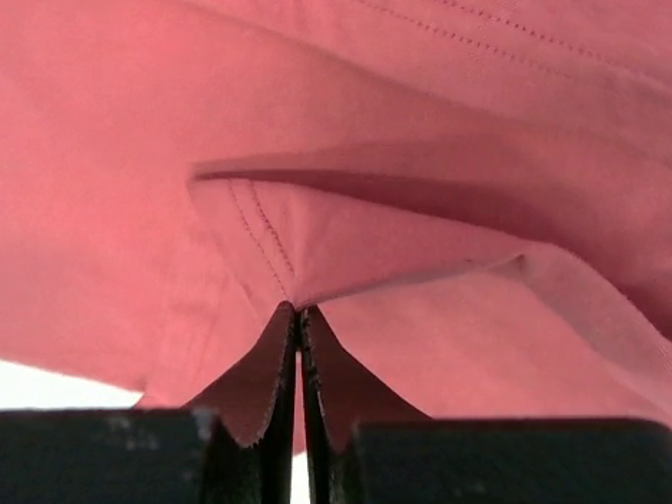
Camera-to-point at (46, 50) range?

About 169 millimeters from the camera.

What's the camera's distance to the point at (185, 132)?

That's 172 millimeters.

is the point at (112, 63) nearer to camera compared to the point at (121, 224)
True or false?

true

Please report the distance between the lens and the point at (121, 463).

About 32 millimeters.

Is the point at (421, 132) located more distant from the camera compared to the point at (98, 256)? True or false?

false

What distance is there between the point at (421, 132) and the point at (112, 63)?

roughly 95 millimeters

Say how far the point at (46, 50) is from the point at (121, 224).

Roughly 63 millimeters.

